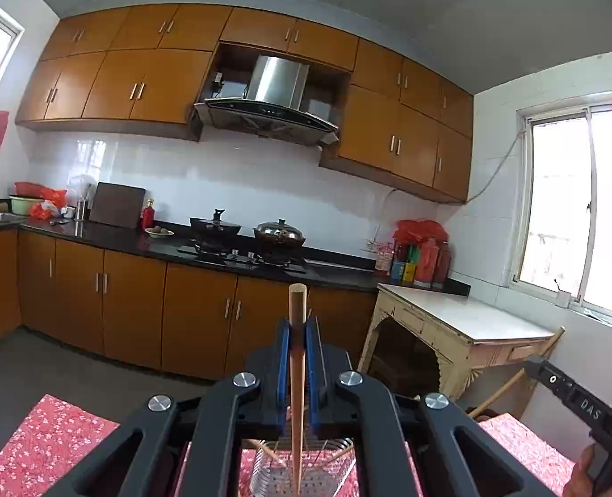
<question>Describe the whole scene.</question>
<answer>This is a kitchen with brown cabinets above and below a long dark counter, and a window on the right. Cookware sits on the stove beneath a range hood, and a worn pale table stands near the window. In the foreground, a dark gripper holds a thin wooden stick upright over a wire basket on a pink patterned cloth.</answer>
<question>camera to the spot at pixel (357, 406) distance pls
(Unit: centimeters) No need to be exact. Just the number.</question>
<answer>7</answer>
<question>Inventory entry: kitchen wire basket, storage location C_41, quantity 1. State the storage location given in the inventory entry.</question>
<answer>C_41</answer>
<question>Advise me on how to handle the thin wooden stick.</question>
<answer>Grip it gently but firmly around its shaft so that it neither slips nor snaps.</answer>
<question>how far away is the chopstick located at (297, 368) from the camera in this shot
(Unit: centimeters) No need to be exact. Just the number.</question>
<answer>11</answer>
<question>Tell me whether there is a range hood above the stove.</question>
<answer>Yes, a range hood is mounted above the stove.</answer>
